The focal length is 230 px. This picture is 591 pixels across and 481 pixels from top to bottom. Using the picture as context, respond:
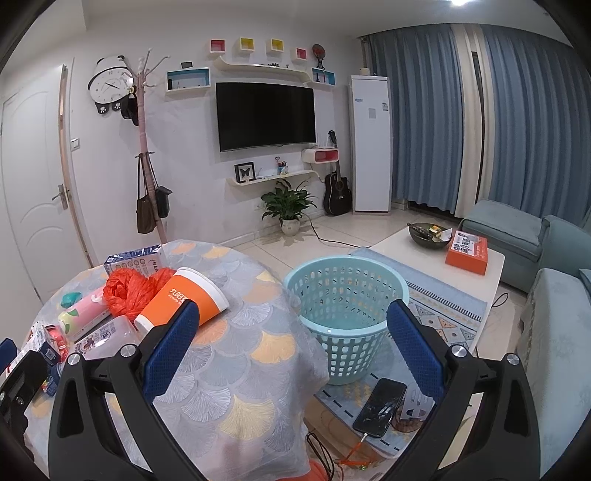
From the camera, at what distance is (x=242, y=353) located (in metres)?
0.236

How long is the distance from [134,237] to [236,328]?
173.1 cm

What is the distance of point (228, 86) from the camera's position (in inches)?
60.20

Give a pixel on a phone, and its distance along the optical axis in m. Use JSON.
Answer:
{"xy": [381, 407], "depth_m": 0.383}

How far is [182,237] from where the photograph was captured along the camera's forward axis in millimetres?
1769

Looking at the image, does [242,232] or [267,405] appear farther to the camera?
[242,232]

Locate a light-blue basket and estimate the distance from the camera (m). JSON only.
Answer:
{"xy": [347, 315], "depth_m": 0.601}

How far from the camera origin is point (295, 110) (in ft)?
6.547

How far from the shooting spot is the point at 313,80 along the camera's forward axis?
2014 mm

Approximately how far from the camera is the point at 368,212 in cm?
270.0

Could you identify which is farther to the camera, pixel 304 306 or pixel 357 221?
pixel 357 221

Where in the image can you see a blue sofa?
(547, 296)

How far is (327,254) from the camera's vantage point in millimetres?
1881

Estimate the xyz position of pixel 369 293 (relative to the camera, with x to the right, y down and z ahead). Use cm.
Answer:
(18.7, 13.5, 54.8)

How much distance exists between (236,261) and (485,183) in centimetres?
264.6

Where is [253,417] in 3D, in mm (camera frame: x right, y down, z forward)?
(-41, 171, 168)

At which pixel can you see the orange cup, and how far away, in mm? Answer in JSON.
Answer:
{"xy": [179, 288], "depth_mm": 279}

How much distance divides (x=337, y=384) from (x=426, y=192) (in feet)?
8.542

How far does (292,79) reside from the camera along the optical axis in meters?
1.908

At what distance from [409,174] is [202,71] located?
2.506 m

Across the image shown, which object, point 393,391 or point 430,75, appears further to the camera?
point 430,75

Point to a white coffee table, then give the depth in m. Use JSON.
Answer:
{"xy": [440, 258], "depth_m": 0.950}
